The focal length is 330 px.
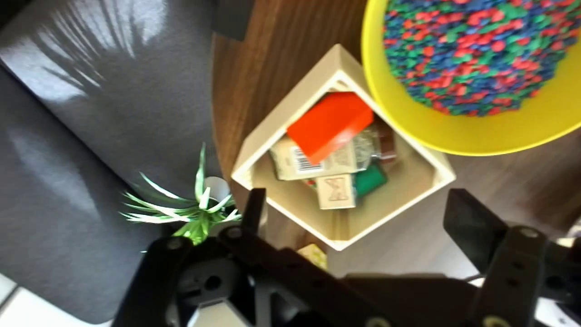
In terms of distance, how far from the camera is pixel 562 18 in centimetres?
22.4

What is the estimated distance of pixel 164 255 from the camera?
0.330ft

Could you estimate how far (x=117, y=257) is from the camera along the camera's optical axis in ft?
4.001

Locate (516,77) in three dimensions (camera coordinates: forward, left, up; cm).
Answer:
(23.5, -15.8, 6.2)

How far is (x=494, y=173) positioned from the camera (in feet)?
1.092

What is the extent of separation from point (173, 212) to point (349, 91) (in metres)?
0.905

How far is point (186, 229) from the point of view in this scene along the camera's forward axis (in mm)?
1050

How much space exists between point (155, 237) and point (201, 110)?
1.849 ft

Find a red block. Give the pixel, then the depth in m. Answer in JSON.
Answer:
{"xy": [333, 120], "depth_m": 0.244}

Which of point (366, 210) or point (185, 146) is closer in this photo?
point (366, 210)

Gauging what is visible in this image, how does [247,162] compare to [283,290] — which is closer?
[283,290]

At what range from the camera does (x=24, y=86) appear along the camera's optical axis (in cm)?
107.9

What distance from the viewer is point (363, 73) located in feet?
0.875

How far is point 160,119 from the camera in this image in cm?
107.6

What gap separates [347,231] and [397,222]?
0.277ft

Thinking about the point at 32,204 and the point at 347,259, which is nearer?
the point at 347,259

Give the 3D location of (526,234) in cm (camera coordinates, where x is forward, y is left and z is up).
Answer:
(11.4, -8.0, -2.4)

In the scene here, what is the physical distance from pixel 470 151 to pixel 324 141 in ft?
0.358
